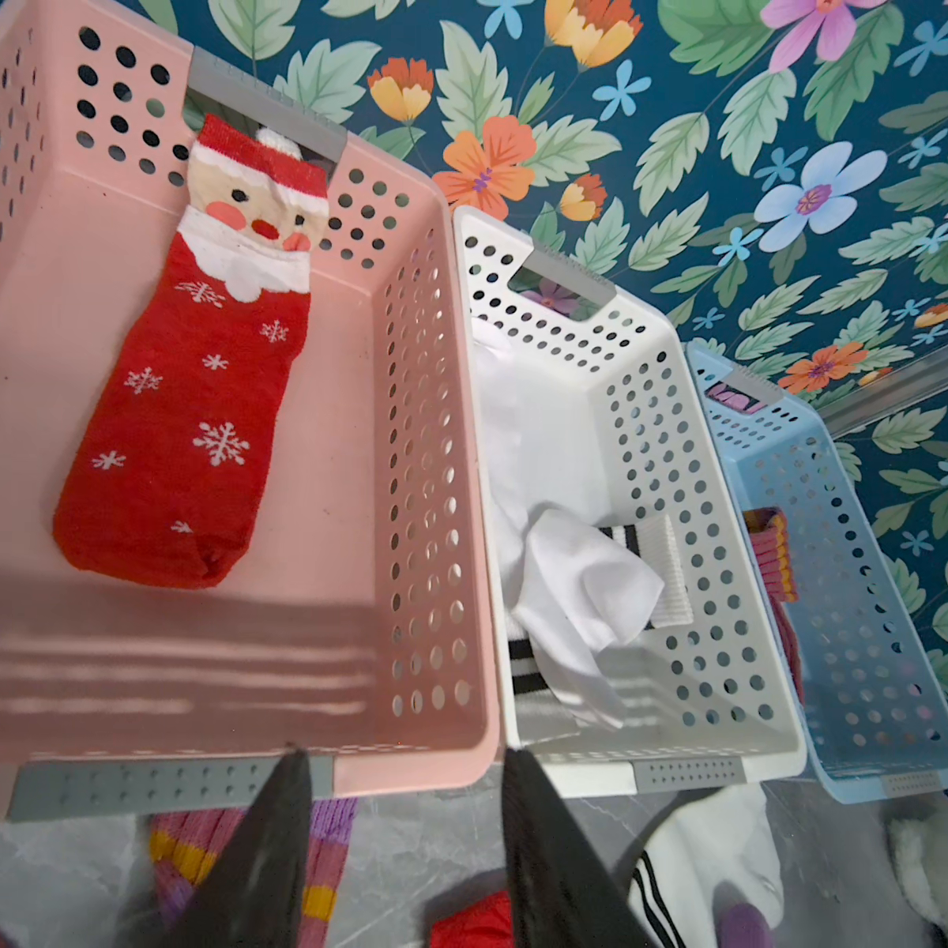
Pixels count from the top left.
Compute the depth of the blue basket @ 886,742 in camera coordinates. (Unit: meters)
~0.416 meters
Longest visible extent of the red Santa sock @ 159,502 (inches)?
~8.7 inches
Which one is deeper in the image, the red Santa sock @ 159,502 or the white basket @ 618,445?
the white basket
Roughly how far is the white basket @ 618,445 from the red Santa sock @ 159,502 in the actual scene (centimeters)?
~34.0 centimeters
